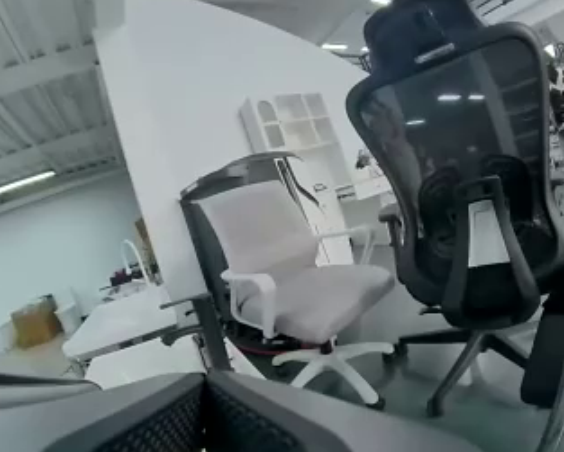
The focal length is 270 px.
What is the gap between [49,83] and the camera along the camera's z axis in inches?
71.49

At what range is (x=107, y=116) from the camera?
9.431 ft

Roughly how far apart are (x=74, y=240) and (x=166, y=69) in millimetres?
3388

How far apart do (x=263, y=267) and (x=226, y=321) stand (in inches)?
27.09

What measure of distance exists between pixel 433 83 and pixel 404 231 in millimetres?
406

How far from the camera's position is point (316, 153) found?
9.785 ft

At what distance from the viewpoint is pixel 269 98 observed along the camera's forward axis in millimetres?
2728

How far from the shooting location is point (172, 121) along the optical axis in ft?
7.44

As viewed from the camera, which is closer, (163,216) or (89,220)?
(163,216)

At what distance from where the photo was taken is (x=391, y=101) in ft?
2.17

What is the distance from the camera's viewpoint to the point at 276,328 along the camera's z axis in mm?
847

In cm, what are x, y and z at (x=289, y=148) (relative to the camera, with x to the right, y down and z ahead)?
(9.0, -78.9, 278.5)

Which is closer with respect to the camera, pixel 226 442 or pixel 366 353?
pixel 226 442

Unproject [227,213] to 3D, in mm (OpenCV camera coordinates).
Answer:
(-219, -53, 1104)

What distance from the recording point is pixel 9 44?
1.15 metres

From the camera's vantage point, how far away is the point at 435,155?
684 mm

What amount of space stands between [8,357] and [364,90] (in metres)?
5.20

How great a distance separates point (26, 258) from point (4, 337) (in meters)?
1.49

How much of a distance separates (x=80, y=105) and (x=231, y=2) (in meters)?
4.08

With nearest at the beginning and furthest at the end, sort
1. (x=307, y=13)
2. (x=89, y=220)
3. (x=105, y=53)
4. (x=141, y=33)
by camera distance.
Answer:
(x=105, y=53) < (x=141, y=33) < (x=89, y=220) < (x=307, y=13)

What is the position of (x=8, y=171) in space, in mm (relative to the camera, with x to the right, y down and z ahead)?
(-3759, -845, 2537)

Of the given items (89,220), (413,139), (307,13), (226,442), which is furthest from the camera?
(307,13)

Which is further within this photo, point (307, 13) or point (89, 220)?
point (307, 13)
